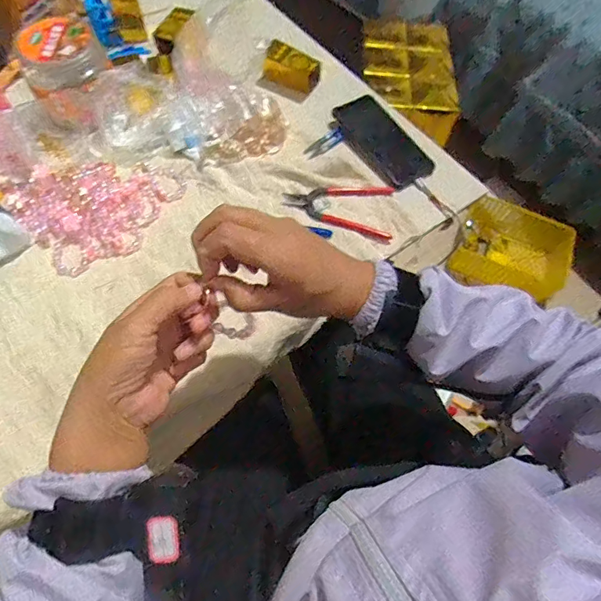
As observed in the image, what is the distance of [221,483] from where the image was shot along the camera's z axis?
45.3 centimetres

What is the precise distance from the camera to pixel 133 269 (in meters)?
0.51

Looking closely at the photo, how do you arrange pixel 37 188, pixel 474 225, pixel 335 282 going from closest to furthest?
pixel 335 282
pixel 37 188
pixel 474 225

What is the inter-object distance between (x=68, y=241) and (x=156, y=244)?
10.2 cm

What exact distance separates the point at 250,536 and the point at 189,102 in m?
0.53

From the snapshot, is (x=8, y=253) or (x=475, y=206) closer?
(x=8, y=253)

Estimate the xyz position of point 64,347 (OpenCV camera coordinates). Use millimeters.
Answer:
(-252, 50, 462)

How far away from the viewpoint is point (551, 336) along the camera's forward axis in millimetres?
349

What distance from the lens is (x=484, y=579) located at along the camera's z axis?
0.537 ft

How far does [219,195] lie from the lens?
22.53 inches

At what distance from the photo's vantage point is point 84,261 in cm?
51.2

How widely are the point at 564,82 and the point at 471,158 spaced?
41.8cm

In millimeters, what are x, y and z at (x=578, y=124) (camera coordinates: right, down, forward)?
(646, -410, 1008)

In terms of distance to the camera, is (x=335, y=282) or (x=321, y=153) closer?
(x=335, y=282)

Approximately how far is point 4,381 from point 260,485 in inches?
11.22

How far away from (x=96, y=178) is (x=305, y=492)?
45.3 cm

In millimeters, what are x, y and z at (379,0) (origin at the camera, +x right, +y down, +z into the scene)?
(193, -730, 1053)

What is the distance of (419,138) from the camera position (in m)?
0.63

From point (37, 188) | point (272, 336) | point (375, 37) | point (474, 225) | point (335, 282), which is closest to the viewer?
point (335, 282)

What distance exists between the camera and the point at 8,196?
540mm

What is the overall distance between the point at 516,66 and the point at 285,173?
2.652 ft

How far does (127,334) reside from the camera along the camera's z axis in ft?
0.95

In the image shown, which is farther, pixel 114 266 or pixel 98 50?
pixel 98 50
